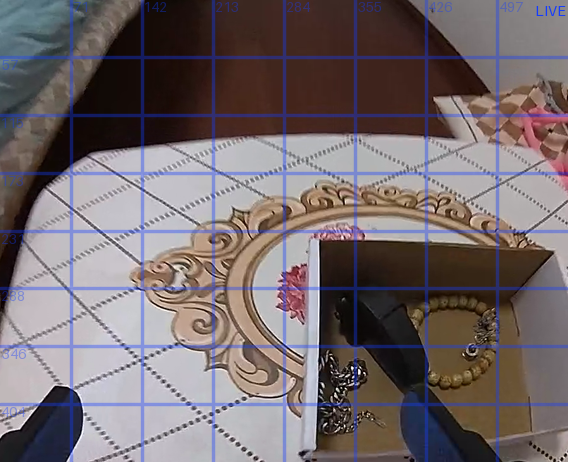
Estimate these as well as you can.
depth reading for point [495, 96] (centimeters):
80.6
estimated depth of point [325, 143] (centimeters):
38.5
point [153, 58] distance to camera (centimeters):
141.6
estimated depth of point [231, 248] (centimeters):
30.9
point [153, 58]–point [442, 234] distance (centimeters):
146.0
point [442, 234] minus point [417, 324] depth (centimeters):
5.7
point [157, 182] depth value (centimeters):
35.5
